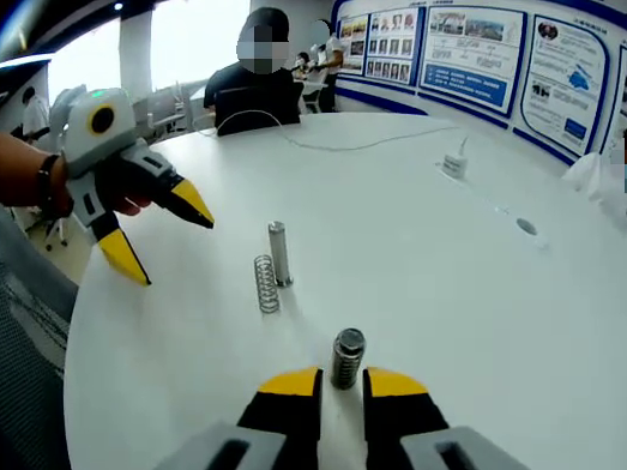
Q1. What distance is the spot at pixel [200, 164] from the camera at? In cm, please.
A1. It's about 43.6 cm away.

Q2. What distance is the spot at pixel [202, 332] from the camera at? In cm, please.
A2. It's about 17.0 cm away.

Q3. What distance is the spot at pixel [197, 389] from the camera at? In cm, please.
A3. It's about 13.3 cm away.

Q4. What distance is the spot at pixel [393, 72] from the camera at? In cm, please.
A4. It's about 263.5 cm away.

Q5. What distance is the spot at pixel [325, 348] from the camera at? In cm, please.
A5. It's about 16.2 cm away.

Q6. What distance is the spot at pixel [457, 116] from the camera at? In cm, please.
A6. It's about 202.4 cm away.

